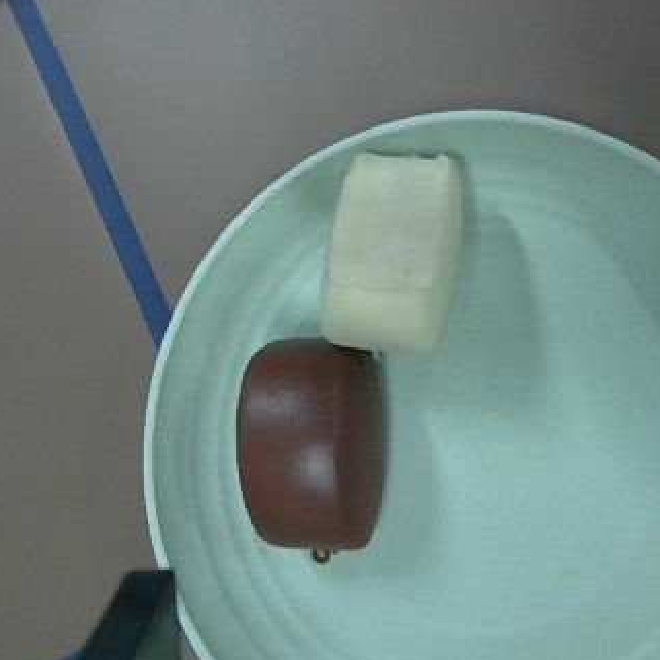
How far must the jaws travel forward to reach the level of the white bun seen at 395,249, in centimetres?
roughly 11.1 centimetres
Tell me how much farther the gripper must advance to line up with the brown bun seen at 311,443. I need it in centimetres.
roughly 10.6 centimetres
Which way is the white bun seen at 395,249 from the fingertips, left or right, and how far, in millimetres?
left 10 millimetres
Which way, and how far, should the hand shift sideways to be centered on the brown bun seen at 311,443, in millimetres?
left 34 millimetres
